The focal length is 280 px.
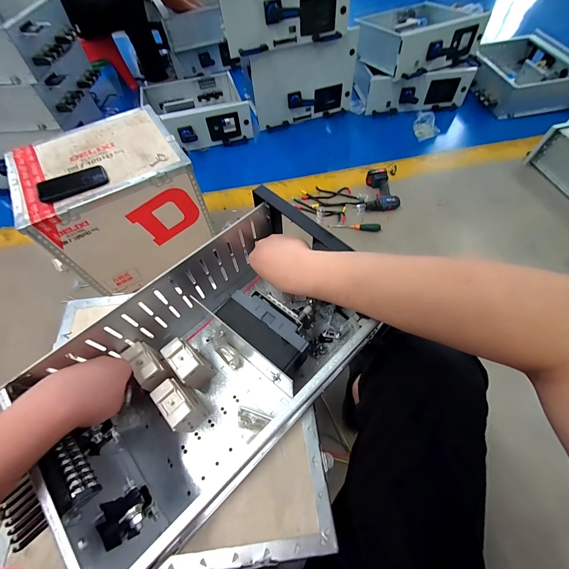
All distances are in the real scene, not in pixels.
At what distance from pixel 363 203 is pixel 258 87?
0.837 m

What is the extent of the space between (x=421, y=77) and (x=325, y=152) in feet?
2.074

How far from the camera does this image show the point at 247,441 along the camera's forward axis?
1.331 feet

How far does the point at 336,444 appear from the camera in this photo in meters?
0.808

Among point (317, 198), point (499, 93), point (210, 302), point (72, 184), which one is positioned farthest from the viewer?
point (499, 93)

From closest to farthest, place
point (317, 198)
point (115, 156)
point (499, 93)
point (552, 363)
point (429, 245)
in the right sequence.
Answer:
point (552, 363), point (115, 156), point (429, 245), point (317, 198), point (499, 93)

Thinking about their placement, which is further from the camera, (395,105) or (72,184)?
(395,105)

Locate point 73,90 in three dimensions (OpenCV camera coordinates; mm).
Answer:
(-951, -874, 1247)

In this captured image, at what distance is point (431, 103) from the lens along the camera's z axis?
1617mm

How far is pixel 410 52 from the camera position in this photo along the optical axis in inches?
54.83

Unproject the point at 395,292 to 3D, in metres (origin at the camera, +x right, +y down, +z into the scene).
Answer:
(0.110, 0.008, 0.274)

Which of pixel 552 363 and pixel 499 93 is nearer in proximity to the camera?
pixel 552 363

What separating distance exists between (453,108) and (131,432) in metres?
2.161

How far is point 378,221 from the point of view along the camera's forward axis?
1205mm

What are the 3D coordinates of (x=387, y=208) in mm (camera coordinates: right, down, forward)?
(459, -339, 1237)

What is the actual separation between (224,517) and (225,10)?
1665 millimetres

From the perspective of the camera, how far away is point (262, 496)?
38.4 cm

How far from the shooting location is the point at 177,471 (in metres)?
0.400

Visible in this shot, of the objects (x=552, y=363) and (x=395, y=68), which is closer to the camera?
(x=552, y=363)

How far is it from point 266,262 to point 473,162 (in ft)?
5.129

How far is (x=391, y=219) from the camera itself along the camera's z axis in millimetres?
1215

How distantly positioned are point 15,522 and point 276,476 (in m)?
0.281

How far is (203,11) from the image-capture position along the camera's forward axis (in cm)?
175.3
